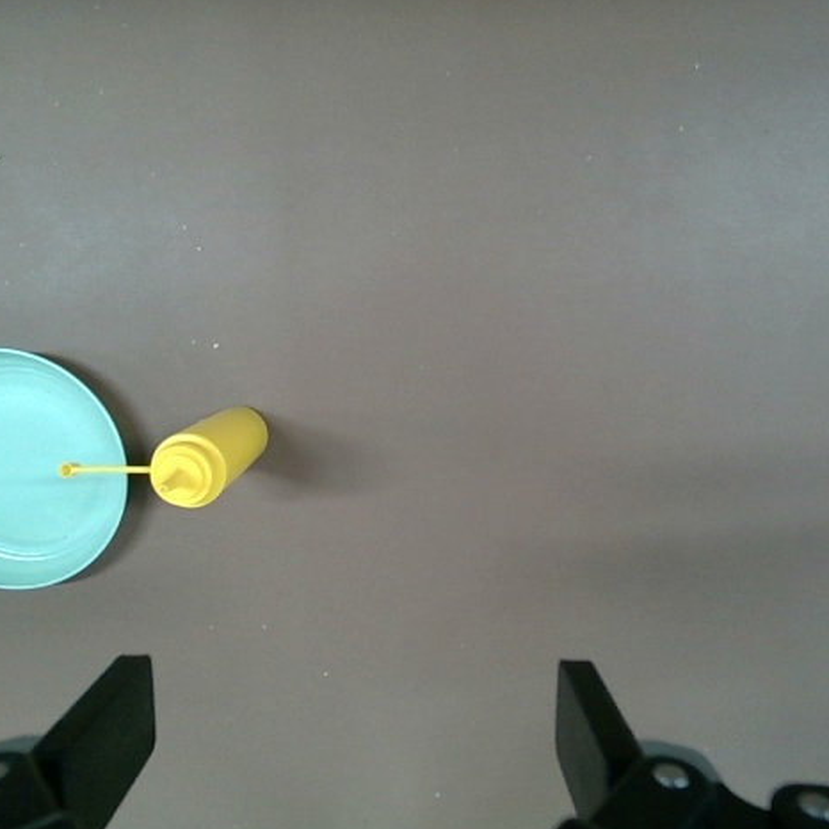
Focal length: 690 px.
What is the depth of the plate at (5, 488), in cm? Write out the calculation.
True size ≈ 19.7 cm
Endpoints: (5, 349), (5, 587)
Apparent size = 587 − 349 = 238 px
Distance from the camera = focal length × true size ÷ apparent size = 690 × 19.7 ÷ 238 = 57.1 cm
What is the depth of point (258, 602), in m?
0.59
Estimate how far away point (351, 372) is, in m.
0.56
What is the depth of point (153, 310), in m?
0.55
